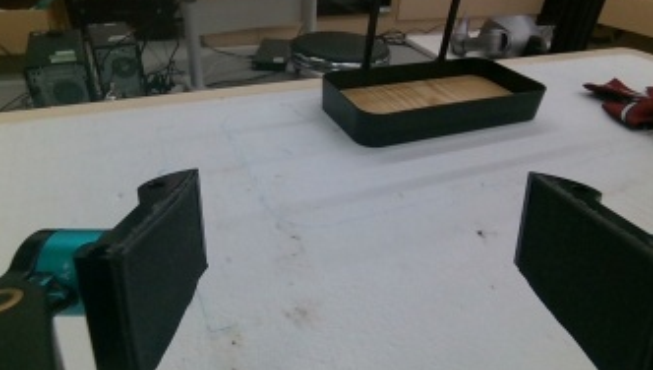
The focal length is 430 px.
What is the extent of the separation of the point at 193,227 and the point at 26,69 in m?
1.448

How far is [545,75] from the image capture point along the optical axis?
0.523 metres

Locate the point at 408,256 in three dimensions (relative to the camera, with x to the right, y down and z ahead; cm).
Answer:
(4.7, 4.2, 25.1)

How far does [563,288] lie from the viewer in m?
0.087

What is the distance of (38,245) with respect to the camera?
0.081 meters

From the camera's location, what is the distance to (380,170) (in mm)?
326

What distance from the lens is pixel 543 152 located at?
1.192 feet

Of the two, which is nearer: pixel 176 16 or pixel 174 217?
pixel 174 217

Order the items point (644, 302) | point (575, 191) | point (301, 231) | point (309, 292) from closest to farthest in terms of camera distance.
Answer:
point (644, 302)
point (575, 191)
point (309, 292)
point (301, 231)

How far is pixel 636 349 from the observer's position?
2.70 inches

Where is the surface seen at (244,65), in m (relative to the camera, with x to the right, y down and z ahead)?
(-0.455, -0.663, 2.356)

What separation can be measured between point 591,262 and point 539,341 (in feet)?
0.506

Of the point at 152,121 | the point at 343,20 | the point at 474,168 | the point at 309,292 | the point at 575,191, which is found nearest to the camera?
the point at 575,191

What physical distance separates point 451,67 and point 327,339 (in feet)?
1.166

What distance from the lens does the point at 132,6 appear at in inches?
95.43

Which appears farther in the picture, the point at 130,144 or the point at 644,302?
the point at 130,144

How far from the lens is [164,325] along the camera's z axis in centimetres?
8.1

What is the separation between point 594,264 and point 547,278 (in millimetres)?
16

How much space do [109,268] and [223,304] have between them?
0.158m

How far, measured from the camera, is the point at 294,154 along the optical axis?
0.337 m

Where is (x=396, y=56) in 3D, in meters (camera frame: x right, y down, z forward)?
(0.424, -0.785, 2.588)

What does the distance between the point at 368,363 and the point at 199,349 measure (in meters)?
0.077
